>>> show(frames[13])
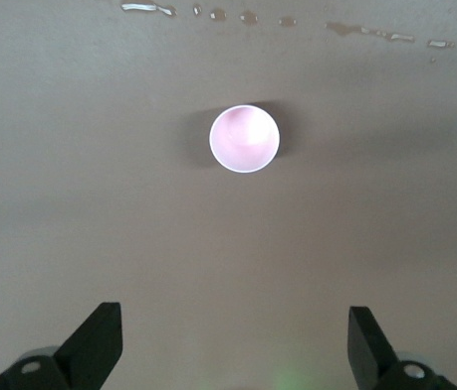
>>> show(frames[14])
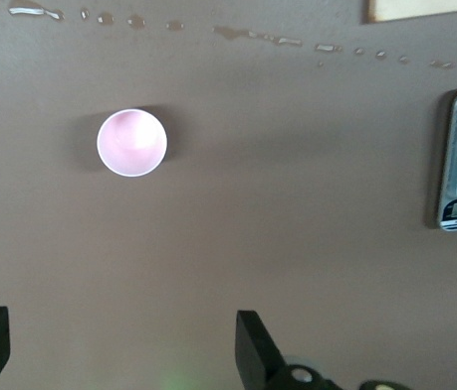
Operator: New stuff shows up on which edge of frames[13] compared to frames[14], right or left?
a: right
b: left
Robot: b: left
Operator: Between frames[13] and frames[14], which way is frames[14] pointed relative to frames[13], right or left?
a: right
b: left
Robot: a: right
